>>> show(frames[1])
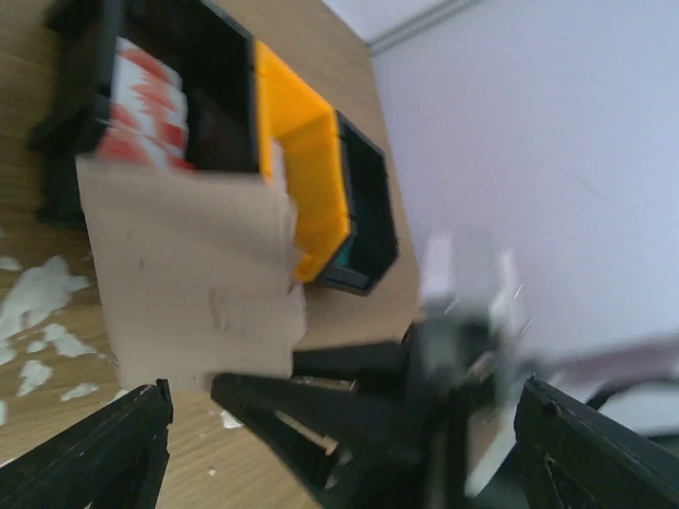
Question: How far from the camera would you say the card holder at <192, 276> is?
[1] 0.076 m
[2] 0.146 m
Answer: [2] 0.146 m

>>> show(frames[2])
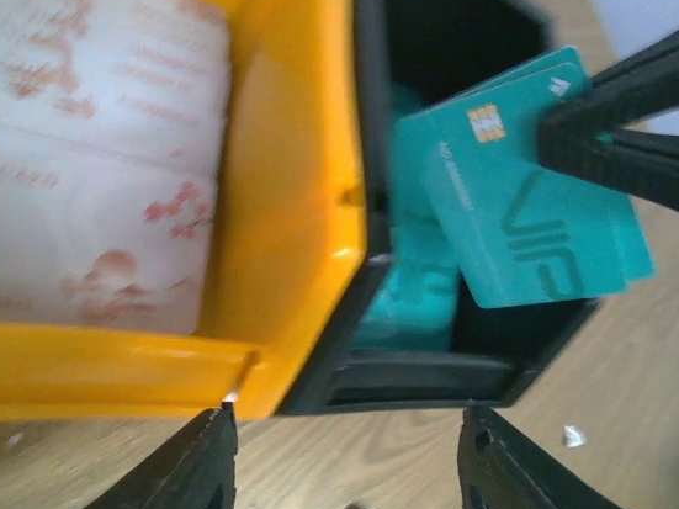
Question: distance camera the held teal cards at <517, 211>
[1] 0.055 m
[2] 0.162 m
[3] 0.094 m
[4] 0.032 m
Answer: [2] 0.162 m

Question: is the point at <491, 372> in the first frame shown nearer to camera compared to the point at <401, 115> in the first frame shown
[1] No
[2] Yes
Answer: [2] Yes

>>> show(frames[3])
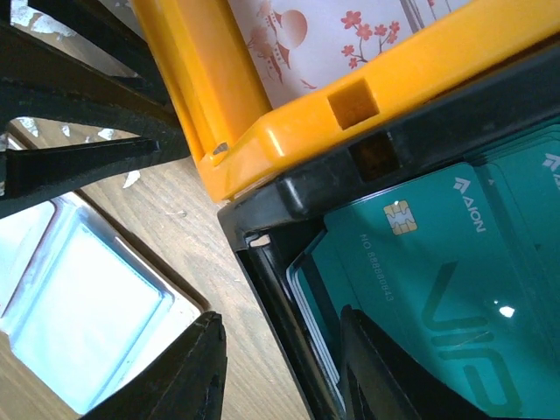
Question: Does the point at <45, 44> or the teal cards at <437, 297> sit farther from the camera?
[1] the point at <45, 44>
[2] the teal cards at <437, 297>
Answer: [2] the teal cards at <437, 297>

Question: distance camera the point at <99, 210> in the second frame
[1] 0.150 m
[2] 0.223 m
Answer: [1] 0.150 m

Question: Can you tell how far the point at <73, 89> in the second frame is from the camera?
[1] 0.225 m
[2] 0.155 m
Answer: [2] 0.155 m

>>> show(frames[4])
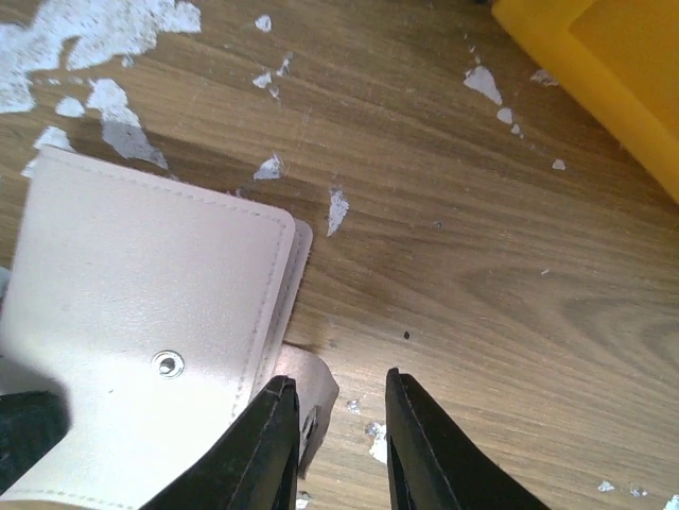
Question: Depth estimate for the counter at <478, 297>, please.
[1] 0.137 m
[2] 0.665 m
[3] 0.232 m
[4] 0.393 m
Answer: [1] 0.137 m

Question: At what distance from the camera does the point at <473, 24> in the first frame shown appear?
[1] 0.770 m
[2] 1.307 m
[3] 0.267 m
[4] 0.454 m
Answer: [1] 0.770 m

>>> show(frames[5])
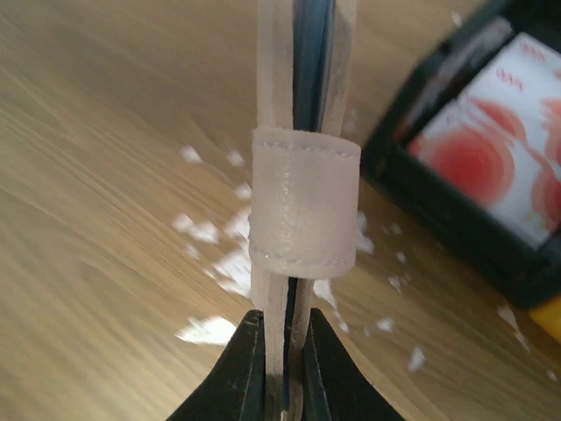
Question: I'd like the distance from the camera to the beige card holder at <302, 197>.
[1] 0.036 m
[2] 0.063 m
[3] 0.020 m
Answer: [2] 0.063 m

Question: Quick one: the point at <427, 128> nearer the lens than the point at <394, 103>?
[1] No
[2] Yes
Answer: [1] No

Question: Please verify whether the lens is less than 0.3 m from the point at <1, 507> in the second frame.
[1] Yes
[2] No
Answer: [1] Yes

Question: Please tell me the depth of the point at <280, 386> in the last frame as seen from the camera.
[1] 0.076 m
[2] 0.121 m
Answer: [1] 0.076 m

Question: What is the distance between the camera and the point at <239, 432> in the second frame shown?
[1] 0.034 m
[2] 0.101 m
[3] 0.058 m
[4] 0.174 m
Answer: [4] 0.174 m

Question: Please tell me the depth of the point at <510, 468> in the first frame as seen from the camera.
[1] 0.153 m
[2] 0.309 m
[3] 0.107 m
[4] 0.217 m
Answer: [1] 0.153 m

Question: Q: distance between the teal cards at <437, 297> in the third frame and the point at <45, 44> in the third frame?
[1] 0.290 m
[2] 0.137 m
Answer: [2] 0.137 m

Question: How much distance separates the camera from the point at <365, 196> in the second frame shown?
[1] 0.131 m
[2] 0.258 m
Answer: [1] 0.131 m

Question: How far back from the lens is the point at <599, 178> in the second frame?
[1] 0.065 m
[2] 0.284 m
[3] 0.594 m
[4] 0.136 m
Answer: [4] 0.136 m

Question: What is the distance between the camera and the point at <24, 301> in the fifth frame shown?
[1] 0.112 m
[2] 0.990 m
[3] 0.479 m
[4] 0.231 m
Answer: [4] 0.231 m

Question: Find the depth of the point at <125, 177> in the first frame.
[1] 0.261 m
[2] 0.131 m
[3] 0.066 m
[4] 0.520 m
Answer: [2] 0.131 m

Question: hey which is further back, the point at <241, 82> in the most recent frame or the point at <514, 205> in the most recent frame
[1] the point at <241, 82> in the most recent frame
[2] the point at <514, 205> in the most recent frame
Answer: [1] the point at <241, 82> in the most recent frame

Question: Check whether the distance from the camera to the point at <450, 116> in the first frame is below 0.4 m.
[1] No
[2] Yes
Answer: [1] No

